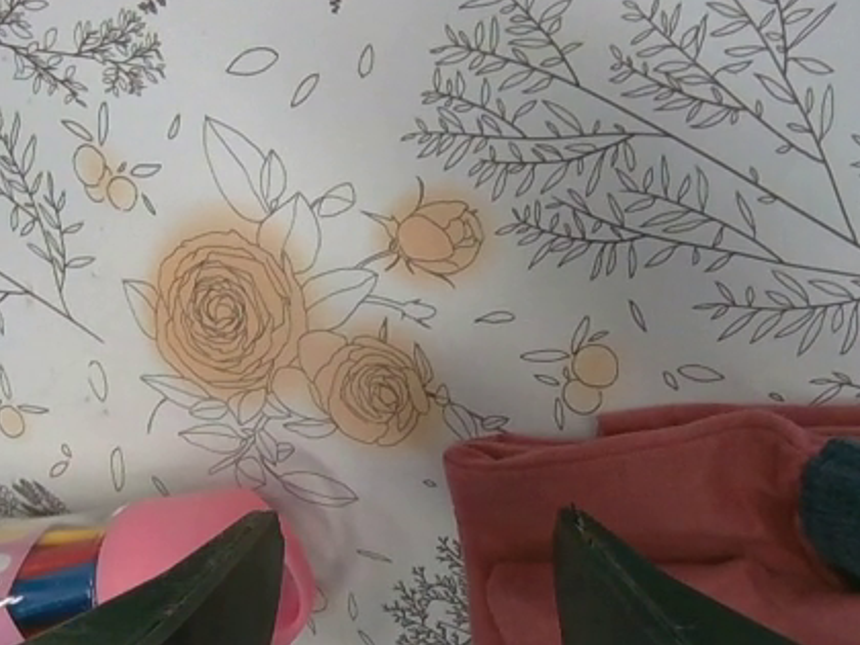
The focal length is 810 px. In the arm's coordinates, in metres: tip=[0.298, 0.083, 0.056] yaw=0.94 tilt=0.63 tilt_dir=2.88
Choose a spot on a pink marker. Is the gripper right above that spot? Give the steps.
Pink marker: at (35, 588)
Where the gripper would land: (445, 483)
Error right in the image ≈ -0.095 m
Error up in the image ≈ -0.030 m
Image right, in the arm's axes = (cos(yaw), sin(yaw)) = (cos(0.94), sin(0.94)) = (0.590, 0.808)
Image up, in the arm's axes = (-sin(yaw), cos(yaw)) = (-0.808, 0.590)
Move = error right × image right + error up × image up = -0.095 × (0.590, 0.808) + (-0.030) × (-0.808, 0.590) = (-0.032, -0.094) m
Target = tip + move = (0.298, 0.083) + (-0.032, -0.094) = (0.266, -0.011) m
Distance to move = √((-0.032)² + (-0.094)²) = 0.099 m
Lined up (within 0.02 m)? 0.099 ≥ 0.02, so no
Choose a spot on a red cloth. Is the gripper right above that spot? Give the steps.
Red cloth: at (750, 519)
Where the gripper would land: (445, 483)
Error right in the image ≈ 0.061 m
Error up in the image ≈ -0.001 m
Image right, in the arm's axes = (cos(yaw), sin(yaw)) = (cos(0.94), sin(0.94)) = (0.590, 0.808)
Image up, in the arm's axes = (-sin(yaw), cos(yaw)) = (-0.808, 0.590)
Move = error right × image right + error up × image up = 0.061 × (0.590, 0.808) + (-0.001) × (-0.808, 0.590) = (0.037, 0.049) m
Target = tip + move = (0.298, 0.083) + (0.037, 0.049) = (0.335, 0.132) m
Distance to move = √(0.037² + 0.049²) = 0.061 m
Lined up (within 0.02 m)? 0.061 ≥ 0.02, so no
